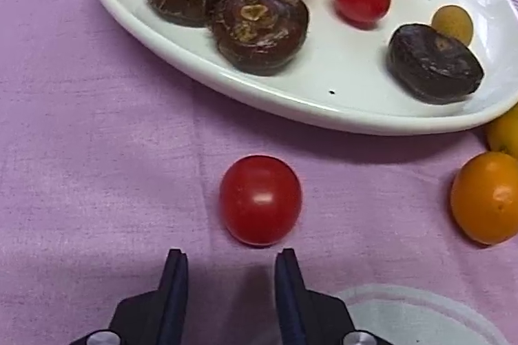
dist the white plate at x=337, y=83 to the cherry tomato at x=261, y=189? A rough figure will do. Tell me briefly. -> Around 76 millimetres.
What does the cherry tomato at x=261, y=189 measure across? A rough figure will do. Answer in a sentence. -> It's about 27 millimetres across.
